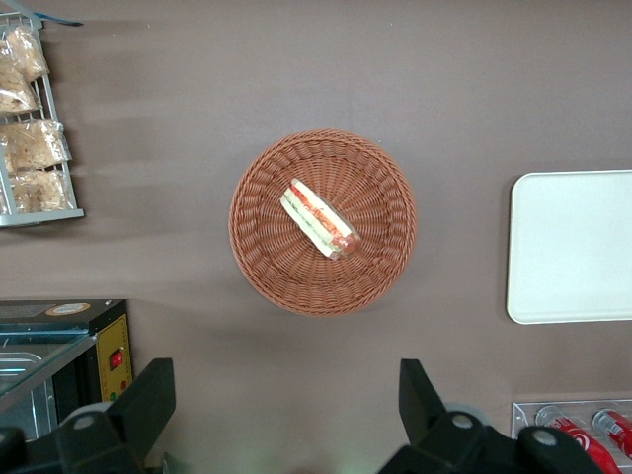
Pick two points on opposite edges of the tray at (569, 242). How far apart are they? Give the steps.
Physical size ≈ 25.3 cm
Edge pixels: (569, 172), (569, 321)
Apparent size = 321 − 172 = 149 px
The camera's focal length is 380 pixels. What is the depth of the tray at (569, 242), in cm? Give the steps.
Distance from the camera = focal length × physical size ÷ apparent size = 380 × 25.3 ÷ 149 = 64.5 cm
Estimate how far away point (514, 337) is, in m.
0.662
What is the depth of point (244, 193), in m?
0.560
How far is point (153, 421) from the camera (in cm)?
12.4
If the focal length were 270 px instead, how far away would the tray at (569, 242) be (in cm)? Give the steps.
Distance from the camera = focal length × physical size ÷ apparent size = 270 × 25.3 ÷ 149 = 45.8 cm
